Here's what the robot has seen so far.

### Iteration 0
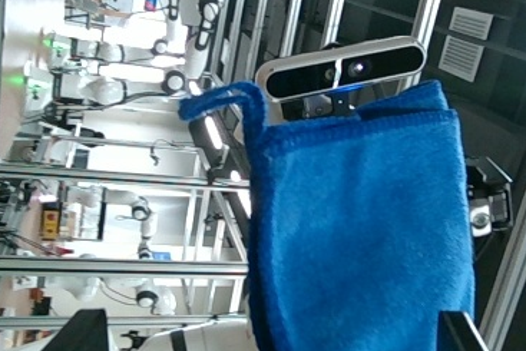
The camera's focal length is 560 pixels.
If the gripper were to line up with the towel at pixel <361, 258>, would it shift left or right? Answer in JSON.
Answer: {"result": "right"}

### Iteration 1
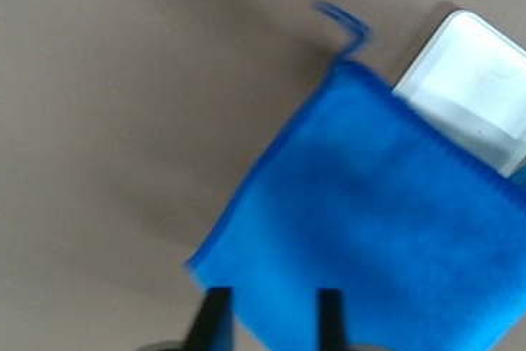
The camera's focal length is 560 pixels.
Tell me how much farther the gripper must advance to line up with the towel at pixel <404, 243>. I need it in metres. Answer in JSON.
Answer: {"result_m": 0.096}
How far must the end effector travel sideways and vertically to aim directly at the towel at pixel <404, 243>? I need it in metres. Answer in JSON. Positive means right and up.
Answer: {"right_m": 0.055, "up_m": 0.003}
